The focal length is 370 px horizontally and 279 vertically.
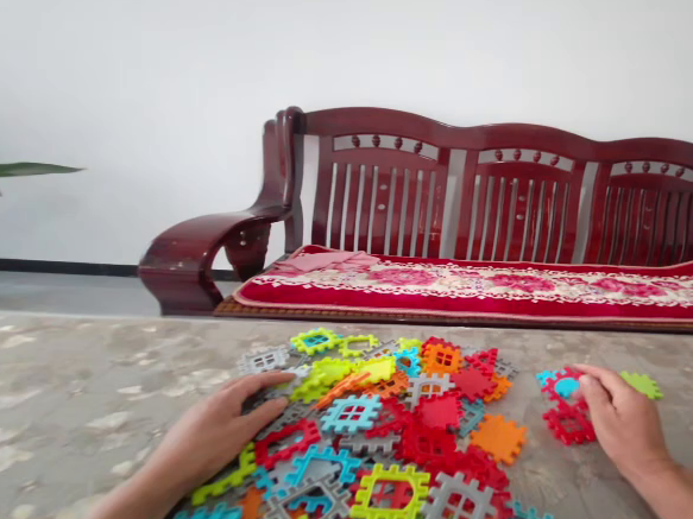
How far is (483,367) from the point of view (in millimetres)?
475

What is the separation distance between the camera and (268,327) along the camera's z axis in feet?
2.09

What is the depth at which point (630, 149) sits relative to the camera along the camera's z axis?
1.10 m

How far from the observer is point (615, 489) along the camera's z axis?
0.996 feet

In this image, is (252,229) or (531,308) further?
(252,229)

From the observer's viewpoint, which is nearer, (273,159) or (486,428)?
(486,428)

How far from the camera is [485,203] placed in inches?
49.43

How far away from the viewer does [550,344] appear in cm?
52.0

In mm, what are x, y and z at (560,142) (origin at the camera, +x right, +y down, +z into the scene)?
(734, -557, 1140)

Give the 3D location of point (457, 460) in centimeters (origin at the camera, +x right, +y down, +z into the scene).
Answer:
(10.0, 24.3, 34.0)

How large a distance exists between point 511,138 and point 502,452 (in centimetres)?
122.0

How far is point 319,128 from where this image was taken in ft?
4.32

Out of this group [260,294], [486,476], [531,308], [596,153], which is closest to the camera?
[486,476]

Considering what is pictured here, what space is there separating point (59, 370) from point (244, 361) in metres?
0.20

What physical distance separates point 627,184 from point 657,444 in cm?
126.8

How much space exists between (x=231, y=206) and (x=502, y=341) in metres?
1.66

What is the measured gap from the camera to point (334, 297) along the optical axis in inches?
38.17

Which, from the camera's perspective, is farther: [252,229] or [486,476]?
[252,229]

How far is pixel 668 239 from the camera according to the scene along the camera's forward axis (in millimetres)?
1141

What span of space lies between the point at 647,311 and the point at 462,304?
1.622ft

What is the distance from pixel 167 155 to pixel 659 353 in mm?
2012

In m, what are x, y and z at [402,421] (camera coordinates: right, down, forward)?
(0.059, 0.218, 0.396)

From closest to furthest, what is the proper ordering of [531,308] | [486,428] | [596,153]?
[486,428]
[531,308]
[596,153]
